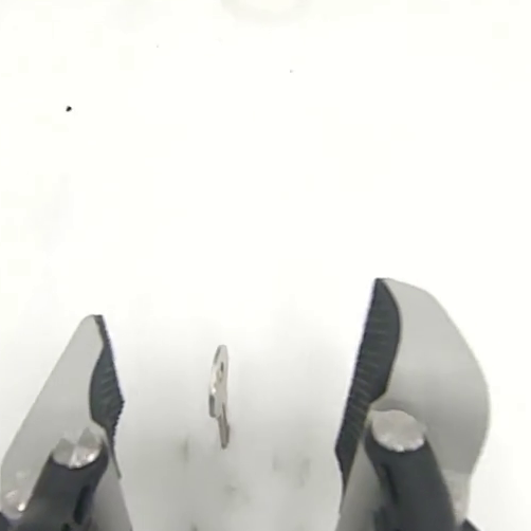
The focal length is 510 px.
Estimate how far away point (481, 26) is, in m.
0.19
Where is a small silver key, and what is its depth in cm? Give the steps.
Location: (219, 397)
Edge pixels: (217, 347), (220, 444)
Size in the image = √((220 - 217)² + (444 - 347)²) = 97 px
Physical size ≈ 2.9 cm
Distance from the camera = focal length × physical size / size in the image = 510 × 2.9 / 97 = 15.2 cm
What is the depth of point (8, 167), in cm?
17.5
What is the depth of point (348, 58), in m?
0.19
